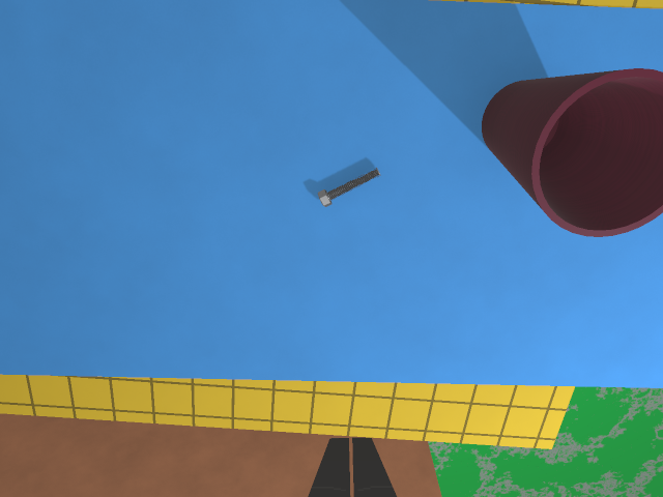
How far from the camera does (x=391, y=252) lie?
31.1 cm

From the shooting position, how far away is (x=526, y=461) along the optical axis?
1617 millimetres

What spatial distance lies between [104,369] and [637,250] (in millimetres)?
384

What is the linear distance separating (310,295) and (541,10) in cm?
21.8

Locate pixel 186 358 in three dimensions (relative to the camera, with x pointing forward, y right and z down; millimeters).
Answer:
(343, -106, 81)

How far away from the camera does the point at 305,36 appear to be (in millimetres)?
259

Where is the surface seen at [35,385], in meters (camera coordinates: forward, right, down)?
(0.352, -0.223, 0.103)

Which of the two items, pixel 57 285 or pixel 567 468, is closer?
pixel 57 285

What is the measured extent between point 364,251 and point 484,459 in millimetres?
1572

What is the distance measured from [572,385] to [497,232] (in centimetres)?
14.6

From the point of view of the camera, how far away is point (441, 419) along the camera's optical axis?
36.9 cm

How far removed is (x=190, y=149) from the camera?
283 millimetres

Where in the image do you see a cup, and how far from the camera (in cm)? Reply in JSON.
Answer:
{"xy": [584, 147], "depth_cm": 25.0}

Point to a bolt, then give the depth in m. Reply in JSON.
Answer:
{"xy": [345, 187], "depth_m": 0.286}

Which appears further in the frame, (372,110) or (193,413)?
(193,413)

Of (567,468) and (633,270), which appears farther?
(567,468)

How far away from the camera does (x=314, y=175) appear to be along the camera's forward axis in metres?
0.290

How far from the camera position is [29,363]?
0.344 m

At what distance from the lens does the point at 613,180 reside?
222mm
